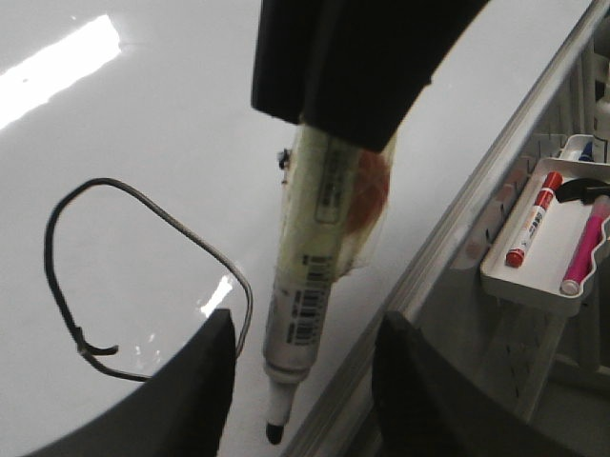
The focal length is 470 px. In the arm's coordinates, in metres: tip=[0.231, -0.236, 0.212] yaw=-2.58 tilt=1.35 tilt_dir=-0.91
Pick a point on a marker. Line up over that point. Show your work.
Marker: at (521, 243)
Spot straight below the gripper: (303, 343)
Gap right in the image: about 0.126 m
Gap up in the image: about 0.290 m
Image right, in the arm's axes = (cos(yaw), sin(yaw)) = (cos(-2.58), sin(-2.58)) = (-0.846, -0.533)
Image up, in the arm's axes = (-sin(yaw), cos(yaw)) = (0.533, -0.846)
Move = gap right * image right + gap up * image up = 0.126 * (-0.846, -0.533) + 0.290 * (0.533, -0.846) = (0.048, -0.312) m
Target = tip + move = (0.231, -0.236) + (0.048, -0.312) = (0.279, -0.548) m
Distance to move = sqrt(0.048^2 + (-0.312)^2) = 0.316 m
Already lined up (within 0.02 m)? 0.316 >= 0.02, so no
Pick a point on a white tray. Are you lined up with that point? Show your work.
White tray: at (530, 285)
Spot straight below the gripper: (303, 343)
Gap right in the image: about 0.114 m
Gap up in the image: about 0.240 m
Image right, in the arm's axes = (cos(yaw), sin(yaw)) = (cos(-2.58), sin(-2.58)) = (-0.846, -0.533)
Image up, in the arm's axes = (-sin(yaw), cos(yaw)) = (0.533, -0.846)
Move = gap right * image right + gap up * image up = 0.114 * (-0.846, -0.533) + 0.240 * (0.533, -0.846) = (0.031, -0.264) m
Target = tip + move = (0.231, -0.236) + (0.031, -0.264) = (0.262, -0.500) m
Distance to move = sqrt(0.031^2 + (-0.264)^2) = 0.266 m
Lined up (within 0.02 m)? 0.266 >= 0.02, so no
